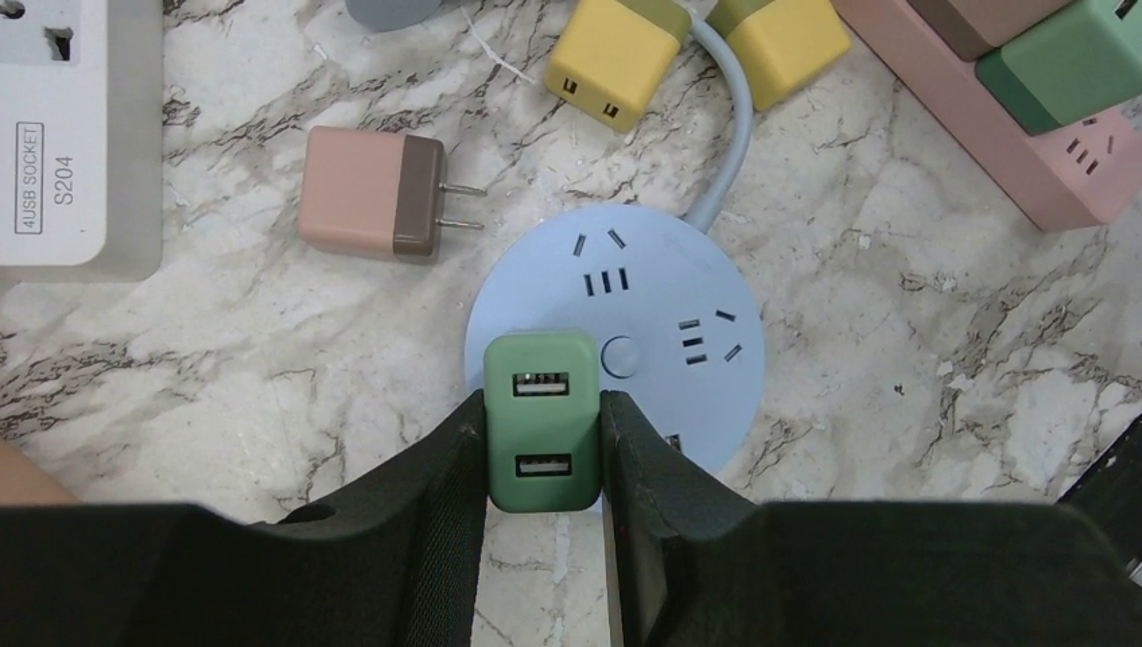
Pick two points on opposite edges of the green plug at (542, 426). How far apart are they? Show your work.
Real span ≈ 4.0 cm
Opposite edges: (539, 332), (546, 511)
Span in the image = √((546 − 539)² + (511 − 332)²) = 179 px
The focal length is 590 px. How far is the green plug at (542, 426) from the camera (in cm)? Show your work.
Distance = focal length × real span ÷ span in the image = 590 × 4.0 ÷ 179 = 13.2 cm
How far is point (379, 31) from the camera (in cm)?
22.2
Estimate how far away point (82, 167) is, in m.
0.175
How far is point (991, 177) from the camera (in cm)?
26.7
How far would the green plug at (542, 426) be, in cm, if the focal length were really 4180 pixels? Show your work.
Distance = focal length × real span ÷ span in the image = 4180 × 4.0 ÷ 179 = 93.4 cm
